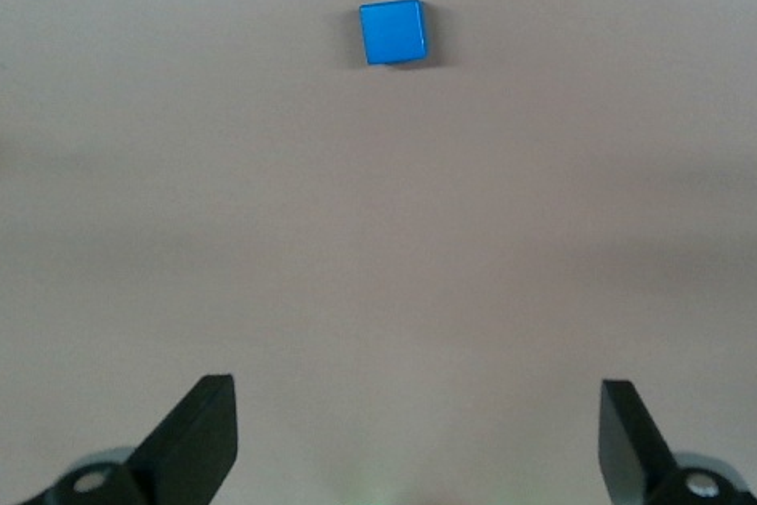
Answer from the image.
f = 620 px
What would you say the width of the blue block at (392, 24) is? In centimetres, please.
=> around 5.2 cm
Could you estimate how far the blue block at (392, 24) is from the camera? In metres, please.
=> around 0.518 m
